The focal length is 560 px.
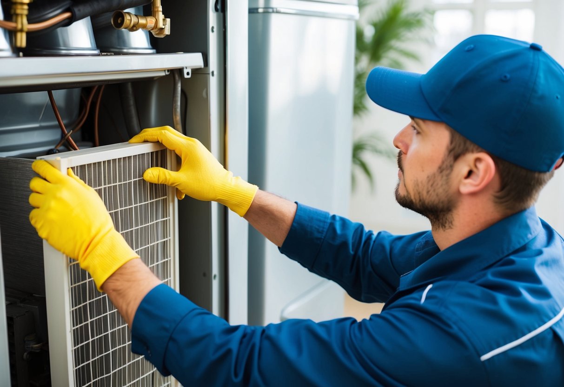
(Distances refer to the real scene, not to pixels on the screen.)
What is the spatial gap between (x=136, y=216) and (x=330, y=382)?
513mm

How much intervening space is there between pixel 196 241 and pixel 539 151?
2.64 feet

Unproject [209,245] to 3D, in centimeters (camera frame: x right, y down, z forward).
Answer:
(-18, 13, 139)

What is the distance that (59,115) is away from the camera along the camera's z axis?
48.8 inches

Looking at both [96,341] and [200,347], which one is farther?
[96,341]

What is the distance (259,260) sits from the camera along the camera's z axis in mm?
1616

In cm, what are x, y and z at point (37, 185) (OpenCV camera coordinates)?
(-43, -1, 98)

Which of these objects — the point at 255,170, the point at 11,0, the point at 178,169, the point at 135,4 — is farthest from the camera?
the point at 255,170

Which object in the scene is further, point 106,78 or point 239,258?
point 239,258

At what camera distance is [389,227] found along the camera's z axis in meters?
4.12

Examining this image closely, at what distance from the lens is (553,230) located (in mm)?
1207

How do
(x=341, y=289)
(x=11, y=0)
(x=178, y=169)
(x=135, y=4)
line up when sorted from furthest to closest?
(x=341, y=289) > (x=178, y=169) > (x=135, y=4) > (x=11, y=0)

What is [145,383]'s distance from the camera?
128 cm

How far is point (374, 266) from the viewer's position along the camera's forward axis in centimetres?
140

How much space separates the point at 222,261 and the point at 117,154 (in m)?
0.47

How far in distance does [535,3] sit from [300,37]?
244 cm

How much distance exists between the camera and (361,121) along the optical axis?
392 centimetres

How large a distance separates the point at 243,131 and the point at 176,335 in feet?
2.01

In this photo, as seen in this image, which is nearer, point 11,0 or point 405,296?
point 11,0

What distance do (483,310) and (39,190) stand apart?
0.79m

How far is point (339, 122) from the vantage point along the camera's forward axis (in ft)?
6.18

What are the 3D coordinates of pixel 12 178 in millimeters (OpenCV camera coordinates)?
(-512, -28, 1065)

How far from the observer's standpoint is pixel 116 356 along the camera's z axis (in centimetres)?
119
